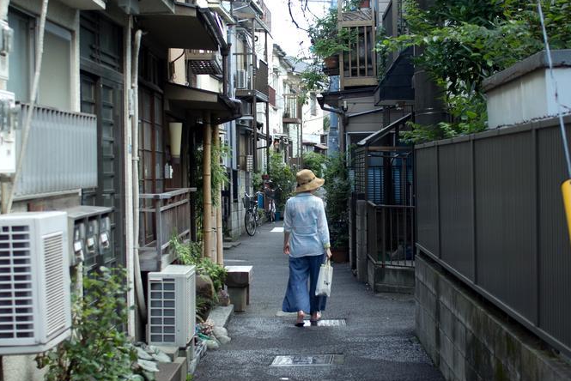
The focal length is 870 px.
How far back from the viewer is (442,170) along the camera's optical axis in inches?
337

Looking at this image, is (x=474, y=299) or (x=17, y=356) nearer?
(x=17, y=356)

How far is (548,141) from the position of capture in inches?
185

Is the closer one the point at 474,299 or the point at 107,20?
the point at 474,299

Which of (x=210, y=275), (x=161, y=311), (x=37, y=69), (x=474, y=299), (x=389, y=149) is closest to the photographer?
(x=37, y=69)

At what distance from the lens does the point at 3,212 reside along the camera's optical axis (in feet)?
16.0

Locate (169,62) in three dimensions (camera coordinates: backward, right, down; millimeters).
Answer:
(-13053, -1724, -1911)

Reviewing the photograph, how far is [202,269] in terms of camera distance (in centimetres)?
1221

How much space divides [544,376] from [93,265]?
3834mm

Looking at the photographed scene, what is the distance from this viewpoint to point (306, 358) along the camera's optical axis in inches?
373

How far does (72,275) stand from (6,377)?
2.63 ft

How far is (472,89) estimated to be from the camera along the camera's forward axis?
1025 centimetres

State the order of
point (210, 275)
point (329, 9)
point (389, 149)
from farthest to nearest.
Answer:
point (329, 9) > point (389, 149) > point (210, 275)

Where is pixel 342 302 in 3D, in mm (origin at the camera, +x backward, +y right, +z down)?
(-14004, 911, 1800)

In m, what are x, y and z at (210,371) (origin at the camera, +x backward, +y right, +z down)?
(-8.81, -0.75, 1.82)

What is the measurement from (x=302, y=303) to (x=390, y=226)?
5.02 m

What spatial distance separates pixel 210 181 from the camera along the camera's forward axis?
1557 centimetres

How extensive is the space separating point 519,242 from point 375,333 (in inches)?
226

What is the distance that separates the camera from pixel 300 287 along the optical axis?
11258 mm

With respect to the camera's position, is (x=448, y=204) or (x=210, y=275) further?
(x=210, y=275)

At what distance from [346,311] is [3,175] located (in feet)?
28.2

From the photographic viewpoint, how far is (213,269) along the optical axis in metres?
12.6

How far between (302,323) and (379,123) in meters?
16.1
